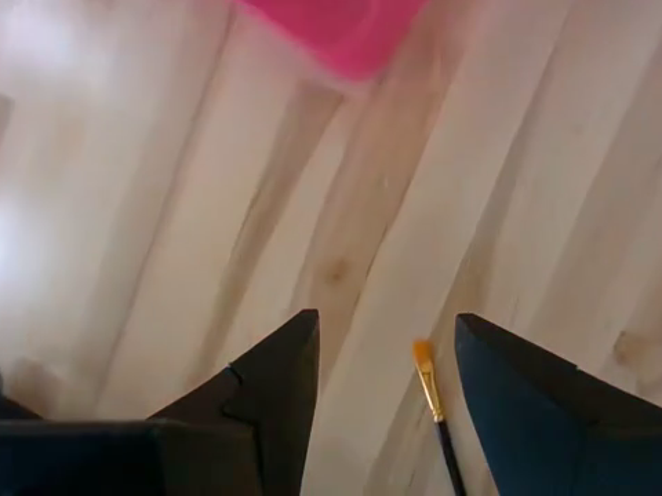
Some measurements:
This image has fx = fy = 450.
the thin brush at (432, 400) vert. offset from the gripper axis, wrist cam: 11.4cm down.
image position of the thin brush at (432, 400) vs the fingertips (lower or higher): Lower.
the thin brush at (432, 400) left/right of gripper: Right.
